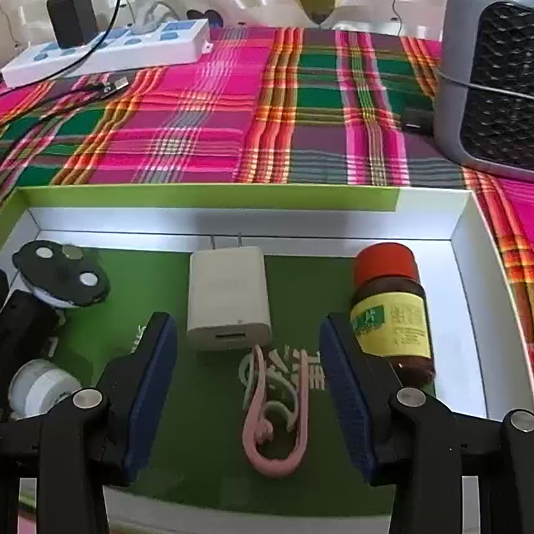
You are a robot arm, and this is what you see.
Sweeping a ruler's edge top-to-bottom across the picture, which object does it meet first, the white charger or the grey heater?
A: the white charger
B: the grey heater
B

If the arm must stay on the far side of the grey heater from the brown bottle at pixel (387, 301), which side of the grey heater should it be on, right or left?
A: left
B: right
B

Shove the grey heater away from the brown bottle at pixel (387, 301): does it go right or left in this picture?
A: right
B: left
A

